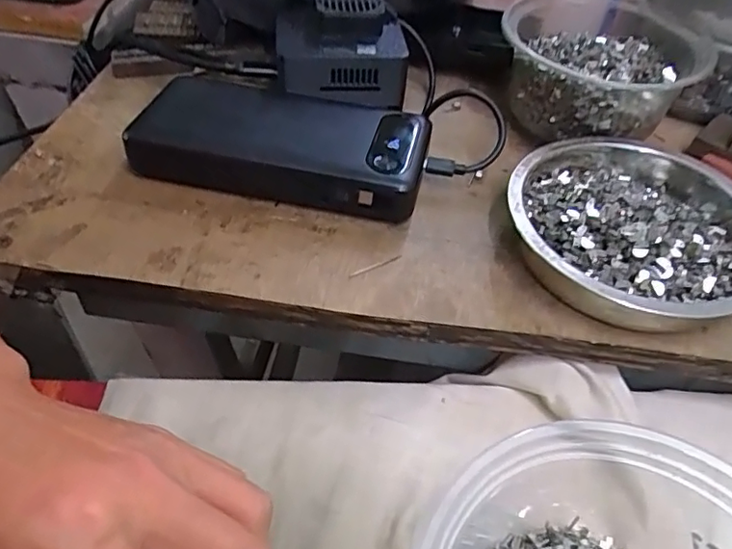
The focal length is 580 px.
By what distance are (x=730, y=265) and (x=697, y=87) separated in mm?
130

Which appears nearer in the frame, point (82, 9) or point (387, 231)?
point (387, 231)

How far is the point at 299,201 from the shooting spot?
0.302 metres

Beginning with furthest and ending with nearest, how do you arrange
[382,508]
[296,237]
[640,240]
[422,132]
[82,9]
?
1. [82,9]
2. [422,132]
3. [296,237]
4. [640,240]
5. [382,508]

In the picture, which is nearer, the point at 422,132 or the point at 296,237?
the point at 296,237

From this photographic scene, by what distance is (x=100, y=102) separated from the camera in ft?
1.210

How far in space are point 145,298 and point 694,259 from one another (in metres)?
0.256

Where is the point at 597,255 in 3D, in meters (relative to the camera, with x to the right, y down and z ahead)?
(0.103, -0.008, 0.257)

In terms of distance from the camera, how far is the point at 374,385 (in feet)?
0.909

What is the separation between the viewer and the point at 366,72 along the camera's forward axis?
1.134 feet

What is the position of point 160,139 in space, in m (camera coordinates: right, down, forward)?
(-0.110, -0.072, 0.309)

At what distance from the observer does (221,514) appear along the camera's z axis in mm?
180

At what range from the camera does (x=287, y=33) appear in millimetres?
366

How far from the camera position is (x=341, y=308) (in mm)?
260

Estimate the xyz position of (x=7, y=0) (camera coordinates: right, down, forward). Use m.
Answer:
(-0.327, -0.250, 0.529)

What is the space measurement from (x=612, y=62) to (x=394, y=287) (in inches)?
6.90

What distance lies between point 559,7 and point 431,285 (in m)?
0.226

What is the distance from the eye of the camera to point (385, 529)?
0.219m

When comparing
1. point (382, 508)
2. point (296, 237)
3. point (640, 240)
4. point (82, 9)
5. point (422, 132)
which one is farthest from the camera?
point (82, 9)

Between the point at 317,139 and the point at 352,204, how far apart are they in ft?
0.141

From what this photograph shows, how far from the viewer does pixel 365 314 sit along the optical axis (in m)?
0.261
